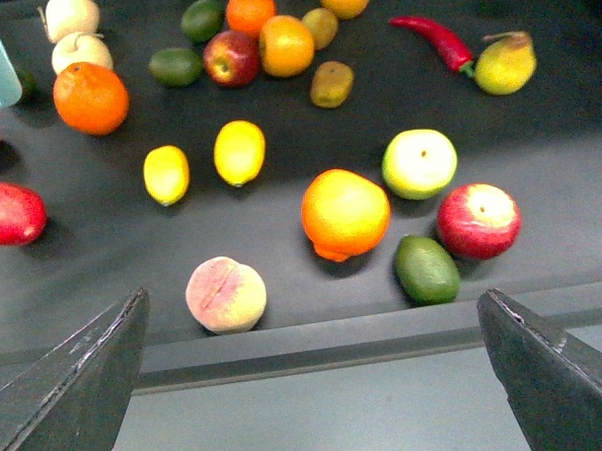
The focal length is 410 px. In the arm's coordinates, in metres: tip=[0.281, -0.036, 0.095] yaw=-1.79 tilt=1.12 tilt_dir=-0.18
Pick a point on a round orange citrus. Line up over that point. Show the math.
Round orange citrus: pixel (346, 208)
Where the gripper would land: (309, 438)
Offset right in the image ≈ 0.044 m
Offset up in the image ≈ 0.200 m
Image right, in the arm's axes = (cos(yaw), sin(yaw)) = (cos(-1.79), sin(-1.79)) = (-0.217, -0.976)
Image up, in the arm's axes = (-sin(yaw), cos(yaw)) = (0.976, -0.217)
Move = offset right × image right + offset up × image up = 0.044 × (-0.217, -0.976) + 0.200 × (0.976, -0.217) = (0.186, -0.086) m
Target = tip + move = (0.281, -0.036) + (0.186, -0.086) = (0.467, -0.122) m
Distance to move = √(0.186² + (-0.086)²) = 0.205 m
Lined up to begin with (within 0.02 m)? 0.205 ≥ 0.02, so no
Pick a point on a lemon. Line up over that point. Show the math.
Lemon: pixel (240, 146)
Where the gripper would land: (309, 438)
Offset right in the image ≈ -0.075 m
Offset up in the image ≈ 0.312 m
Image right, in the arm's axes = (cos(yaw), sin(yaw)) = (cos(-1.79), sin(-1.79)) = (-0.217, -0.976)
Image up, in the arm's axes = (-sin(yaw), cos(yaw)) = (0.976, -0.217)
Move = offset right × image right + offset up × image up = -0.075 × (-0.217, -0.976) + 0.312 × (0.976, -0.217) = (0.321, 0.005) m
Target = tip + move = (0.281, -0.036) + (0.321, 0.005) = (0.602, -0.031) m
Distance to move = √(0.321² + 0.005²) = 0.321 m
Lined up to begin with (within 0.02 m)? 0.321 ≥ 0.02, so no
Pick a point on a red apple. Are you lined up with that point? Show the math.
Red apple: pixel (478, 217)
Where the gripper would land: (309, 438)
Offset right in the image ≈ 0.185 m
Offset up in the image ≈ 0.197 m
Image right, in the arm's axes = (cos(yaw), sin(yaw)) = (cos(-1.79), sin(-1.79)) = (-0.217, -0.976)
Image up, in the arm's axes = (-sin(yaw), cos(yaw)) = (0.976, -0.217)
Move = offset right × image right + offset up × image up = 0.185 × (-0.217, -0.976) + 0.197 × (0.976, -0.217) = (0.152, -0.223) m
Target = tip + move = (0.281, -0.036) + (0.152, -0.223) = (0.433, -0.259) m
Distance to move = √(0.152² + (-0.223)²) = 0.270 m
Lined up (within 0.02 m)? 0.270 ≥ 0.02, so no
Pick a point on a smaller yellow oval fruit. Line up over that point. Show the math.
Smaller yellow oval fruit: pixel (166, 169)
Where the gripper would land: (309, 438)
Offset right in the image ≈ -0.168 m
Offset up in the image ≈ 0.288 m
Image right, in the arm's axes = (cos(yaw), sin(yaw)) = (cos(-1.79), sin(-1.79)) = (-0.217, -0.976)
Image up, in the arm's axes = (-sin(yaw), cos(yaw)) = (0.976, -0.217)
Move = offset right × image right + offset up × image up = -0.168 × (-0.217, -0.976) + 0.288 × (0.976, -0.217) = (0.318, 0.101) m
Target = tip + move = (0.281, -0.036) + (0.318, 0.101) = (0.599, 0.065) m
Distance to move = √(0.318² + 0.101²) = 0.334 m
Lined up to begin with (within 0.02 m)? 0.334 ≥ 0.02, so no
